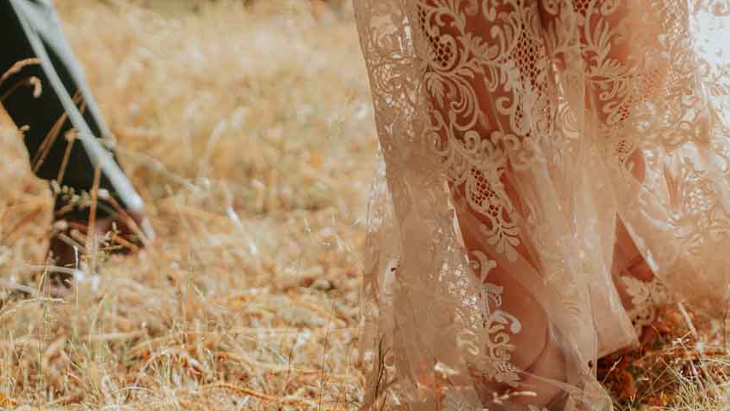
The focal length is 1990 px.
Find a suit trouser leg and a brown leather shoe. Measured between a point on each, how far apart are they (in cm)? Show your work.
Suit trouser leg: pixel (13, 24), depth ≈ 274.3 cm
Brown leather shoe: pixel (91, 241), depth ≈ 275.3 cm
Difference across the image ≈ 31.7 cm
Depth difference = 275.3 - 274.3 = 1.0 cm
Total distance = √(difference across the image² + depth difference²) = √(31.7² + 1.0²) = 31.7 cm
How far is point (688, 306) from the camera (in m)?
2.55
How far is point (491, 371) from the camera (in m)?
2.30
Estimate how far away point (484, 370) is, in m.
2.30
